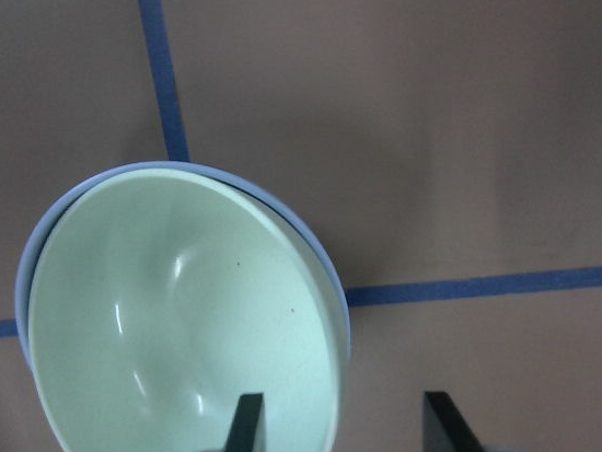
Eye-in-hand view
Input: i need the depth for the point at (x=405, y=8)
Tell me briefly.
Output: 20.7 centimetres from the camera.
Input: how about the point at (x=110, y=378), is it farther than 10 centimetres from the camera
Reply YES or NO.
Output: YES
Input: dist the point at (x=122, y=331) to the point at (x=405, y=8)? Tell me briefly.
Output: About 18.4 centimetres, straight-line.
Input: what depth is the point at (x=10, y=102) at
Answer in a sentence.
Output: I'd say 23.6 centimetres.
